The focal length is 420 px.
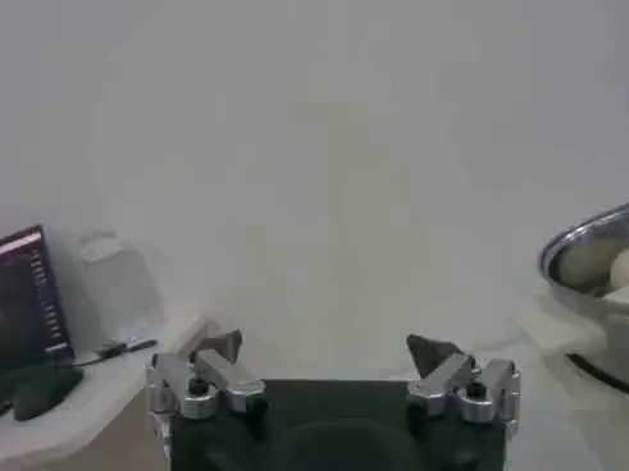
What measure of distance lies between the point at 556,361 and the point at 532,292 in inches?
12.91

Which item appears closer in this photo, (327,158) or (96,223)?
(327,158)

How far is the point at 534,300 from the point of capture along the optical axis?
381mm

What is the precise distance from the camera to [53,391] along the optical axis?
0.571m

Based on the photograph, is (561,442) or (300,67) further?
(300,67)

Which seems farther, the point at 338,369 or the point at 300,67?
the point at 338,369

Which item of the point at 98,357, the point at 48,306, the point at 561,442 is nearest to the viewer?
the point at 561,442

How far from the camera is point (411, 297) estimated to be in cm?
72.3

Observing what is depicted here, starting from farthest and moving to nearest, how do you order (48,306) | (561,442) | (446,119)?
(48,306)
(446,119)
(561,442)

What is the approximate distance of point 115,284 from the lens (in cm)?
80.6

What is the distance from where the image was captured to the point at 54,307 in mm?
778

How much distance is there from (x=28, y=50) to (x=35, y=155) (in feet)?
0.620

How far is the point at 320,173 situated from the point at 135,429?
0.648 metres

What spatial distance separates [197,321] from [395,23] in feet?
1.939

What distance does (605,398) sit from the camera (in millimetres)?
324

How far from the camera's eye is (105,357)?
0.701 meters

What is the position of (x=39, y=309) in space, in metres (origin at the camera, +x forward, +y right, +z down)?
(0.783, -0.522, 0.140)

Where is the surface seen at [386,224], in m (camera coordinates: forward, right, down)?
(0.708, 0.119, -0.018)

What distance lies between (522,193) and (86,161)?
2.491ft

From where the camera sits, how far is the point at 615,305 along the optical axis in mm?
287

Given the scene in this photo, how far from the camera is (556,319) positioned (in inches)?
13.44

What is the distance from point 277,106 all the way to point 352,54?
5.75 inches

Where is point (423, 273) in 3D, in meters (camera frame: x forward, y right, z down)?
(0.713, 0.182, 0.063)
